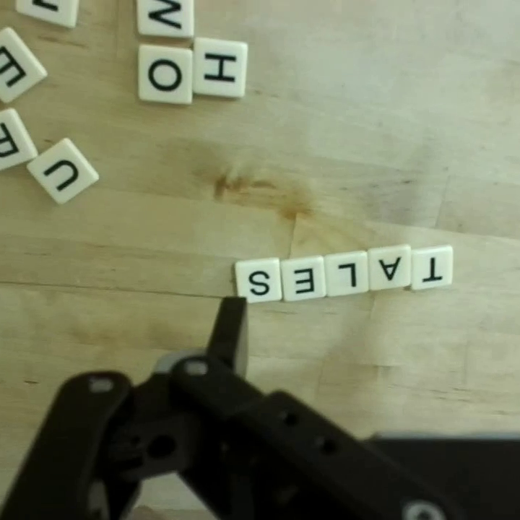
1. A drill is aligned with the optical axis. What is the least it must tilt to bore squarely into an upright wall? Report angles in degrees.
Around 67 deg
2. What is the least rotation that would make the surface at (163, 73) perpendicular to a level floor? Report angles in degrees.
Around 89 deg
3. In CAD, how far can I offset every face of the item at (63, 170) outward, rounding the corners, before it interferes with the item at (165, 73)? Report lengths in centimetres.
Around 3.1cm
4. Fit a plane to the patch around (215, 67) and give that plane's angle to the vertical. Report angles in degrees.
Around 89 deg
